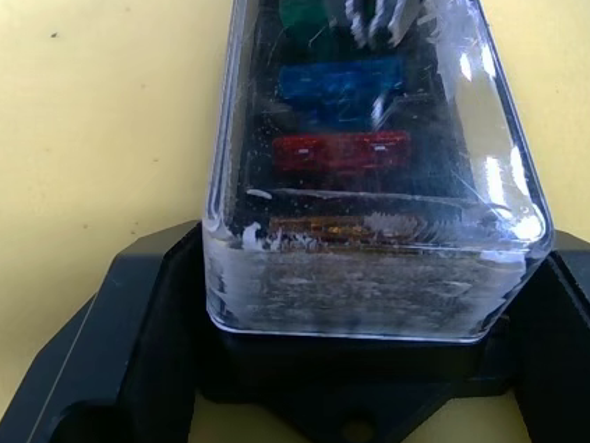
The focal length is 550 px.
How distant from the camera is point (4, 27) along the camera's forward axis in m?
0.152

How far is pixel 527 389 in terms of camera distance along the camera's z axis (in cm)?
7.6

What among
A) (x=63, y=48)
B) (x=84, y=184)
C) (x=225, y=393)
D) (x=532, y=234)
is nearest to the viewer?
(x=532, y=234)

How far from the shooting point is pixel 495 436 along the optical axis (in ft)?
0.283

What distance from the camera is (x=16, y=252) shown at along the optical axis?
10.4 cm

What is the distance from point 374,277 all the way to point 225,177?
0.022 m

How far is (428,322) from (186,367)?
33 mm

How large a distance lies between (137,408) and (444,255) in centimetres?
3.7

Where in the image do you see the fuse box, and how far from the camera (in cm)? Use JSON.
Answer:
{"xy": [352, 410], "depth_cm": 7.8}

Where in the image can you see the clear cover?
(371, 173)

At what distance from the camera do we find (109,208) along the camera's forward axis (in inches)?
4.32

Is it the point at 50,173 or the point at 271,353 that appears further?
the point at 50,173

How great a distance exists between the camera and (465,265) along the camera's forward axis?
0.062 m

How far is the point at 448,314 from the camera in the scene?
7.0cm

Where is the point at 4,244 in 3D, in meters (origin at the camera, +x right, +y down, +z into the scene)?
(-0.056, 0.004, 0.105)

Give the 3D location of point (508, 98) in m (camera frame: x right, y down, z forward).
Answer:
(0.030, -0.018, 0.077)

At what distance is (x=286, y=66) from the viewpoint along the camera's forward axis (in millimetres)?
77
